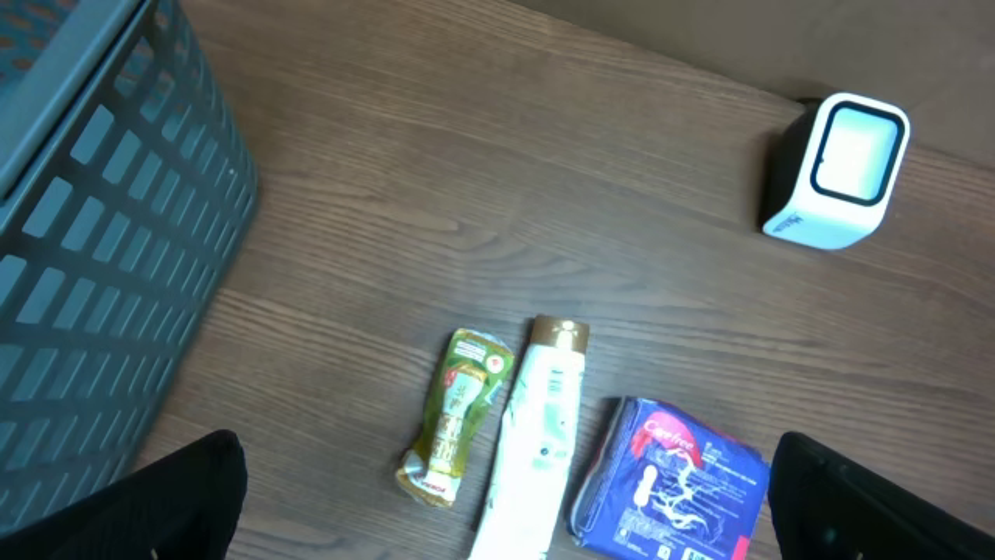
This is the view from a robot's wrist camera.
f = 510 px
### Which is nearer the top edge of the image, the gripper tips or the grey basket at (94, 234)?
the grey basket at (94, 234)

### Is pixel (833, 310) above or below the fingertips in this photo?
above

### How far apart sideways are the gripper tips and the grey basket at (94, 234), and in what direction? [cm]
left 19.5 centimetres

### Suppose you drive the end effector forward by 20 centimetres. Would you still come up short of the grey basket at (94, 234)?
no

